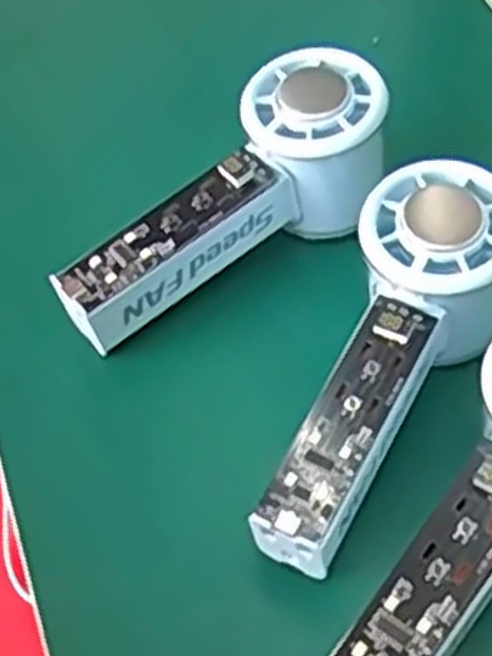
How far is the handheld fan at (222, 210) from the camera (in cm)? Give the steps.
Endpoints: (98, 353), (382, 75)
Physical size ≈ 16.3 cm
Size in pixels = √((382 - 98)² + (353 - 75)²) = 397 px
Focal length ≈ 980 px
Distance = focal length × physical size / size in pixels = 980 × 16.3 / 397 = 40.2 cm
